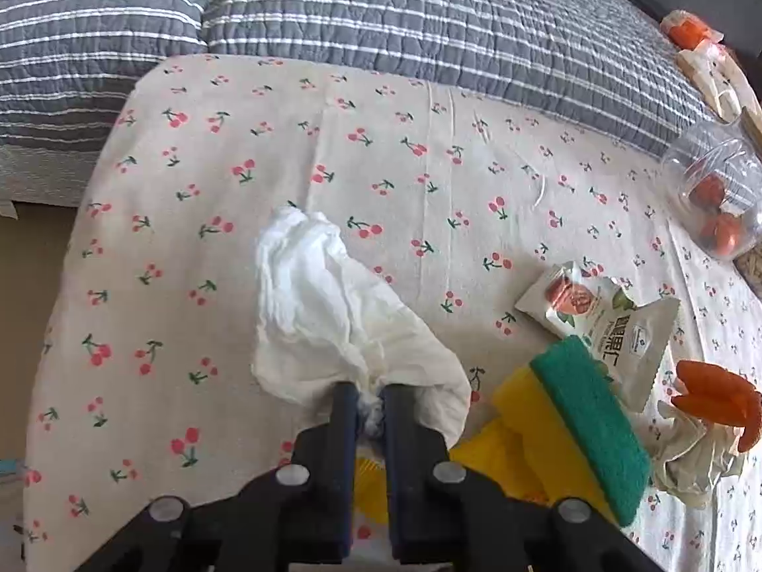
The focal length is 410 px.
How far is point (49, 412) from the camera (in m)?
0.145
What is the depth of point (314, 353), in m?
0.121
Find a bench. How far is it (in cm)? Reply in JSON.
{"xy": [387, 142], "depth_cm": 24.8}
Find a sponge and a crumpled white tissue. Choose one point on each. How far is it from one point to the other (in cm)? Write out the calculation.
Sponge: pixel (585, 420), depth ≈ 14.3 cm
Crumpled white tissue: pixel (334, 308), depth ≈ 12.4 cm
Gap across the image ≈ 10.9 cm
Depth gap = 14.3 − 12.4 = 1.9 cm
Straight-line distance = √(gap across the image² + depth gap²) = √(10.9² + 1.9²) = 11.1 cm
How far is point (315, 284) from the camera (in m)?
0.126
